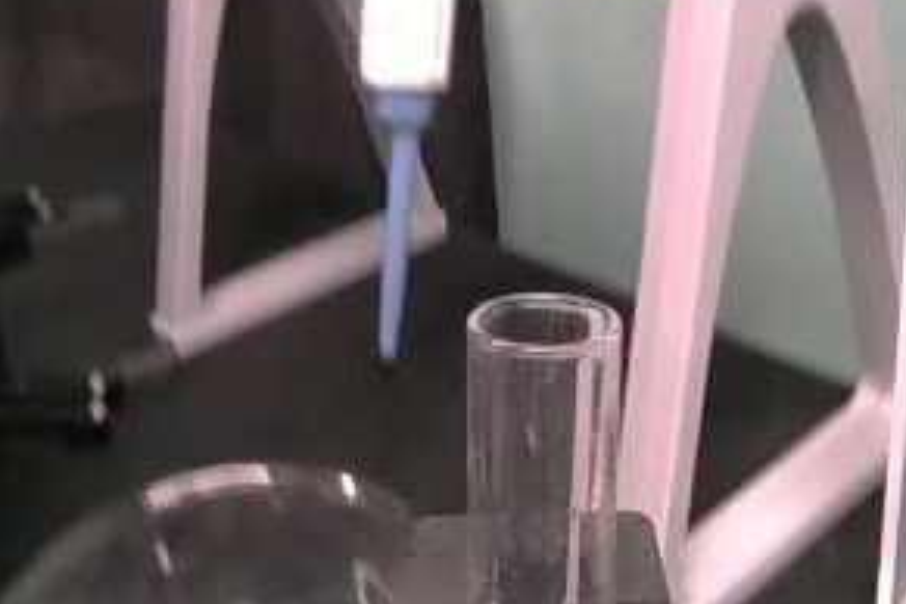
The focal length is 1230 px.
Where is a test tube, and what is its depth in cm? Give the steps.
Position in the image: (515, 487)
Edges: (472, 549), (615, 548)
Size in the image = √((615 − 472)² + (549 − 548)²) = 143 px
Real size ≈ 1.6 cm
Distance = focal length × real size ÷ size in the image = 1230 × 1.6 ÷ 143 = 13.8 cm
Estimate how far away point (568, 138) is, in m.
1.006
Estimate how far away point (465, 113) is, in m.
1.011
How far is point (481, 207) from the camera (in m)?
1.074
